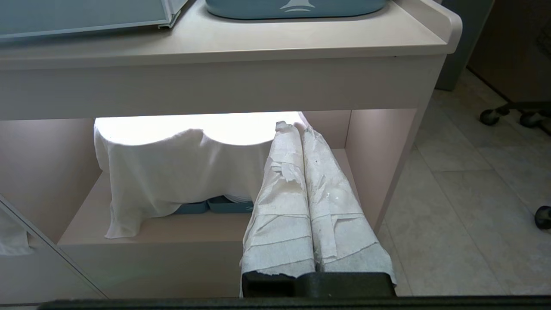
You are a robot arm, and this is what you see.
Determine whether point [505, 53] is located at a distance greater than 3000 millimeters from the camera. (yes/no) no
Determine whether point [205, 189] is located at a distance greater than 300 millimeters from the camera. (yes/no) yes
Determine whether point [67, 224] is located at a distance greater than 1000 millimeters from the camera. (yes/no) no
